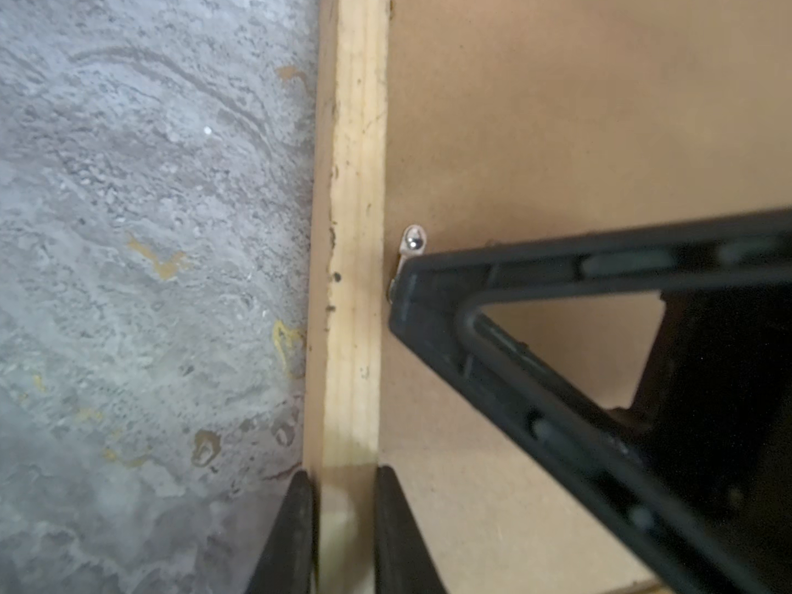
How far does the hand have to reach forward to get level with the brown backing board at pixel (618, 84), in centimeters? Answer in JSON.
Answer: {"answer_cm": 9}
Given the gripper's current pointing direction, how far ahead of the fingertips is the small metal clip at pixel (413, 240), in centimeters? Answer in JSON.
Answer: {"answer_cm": 4}
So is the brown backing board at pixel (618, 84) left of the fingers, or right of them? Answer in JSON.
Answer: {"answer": "right"}
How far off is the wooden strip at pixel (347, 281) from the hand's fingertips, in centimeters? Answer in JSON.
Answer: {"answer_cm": 5}
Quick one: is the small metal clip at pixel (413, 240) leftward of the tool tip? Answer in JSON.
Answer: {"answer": false}
